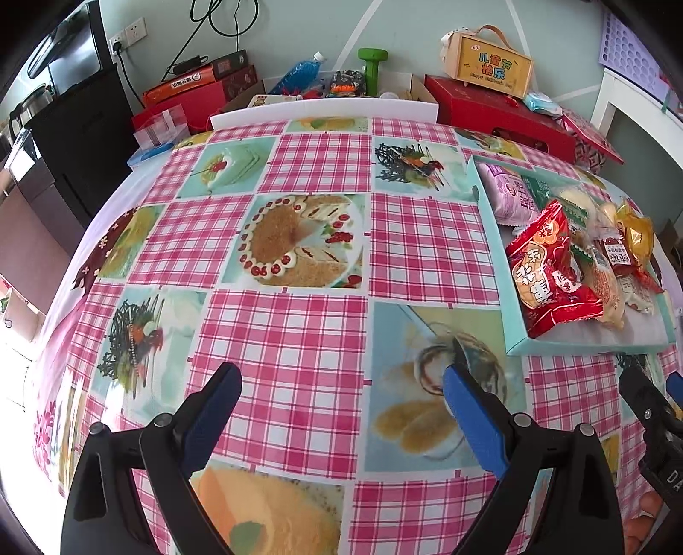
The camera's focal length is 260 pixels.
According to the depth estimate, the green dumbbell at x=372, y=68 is 46 cm from the camera.
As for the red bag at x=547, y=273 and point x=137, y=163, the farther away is point x=137, y=163.
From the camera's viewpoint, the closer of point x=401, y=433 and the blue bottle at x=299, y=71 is point x=401, y=433.
